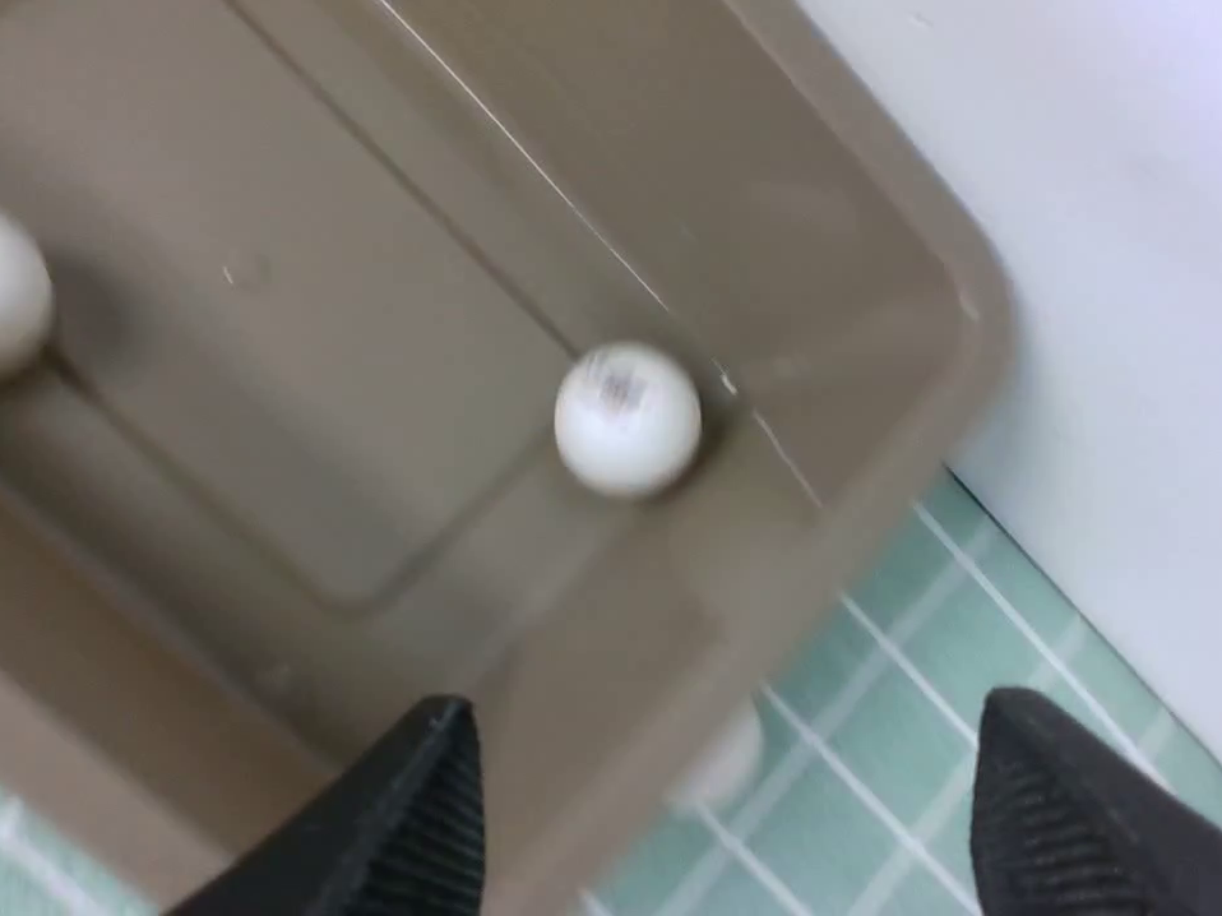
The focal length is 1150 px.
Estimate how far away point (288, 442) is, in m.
0.31
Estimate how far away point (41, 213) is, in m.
0.29
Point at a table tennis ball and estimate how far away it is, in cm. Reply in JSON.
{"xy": [625, 401], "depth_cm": 31.7}
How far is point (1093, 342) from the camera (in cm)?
30.2
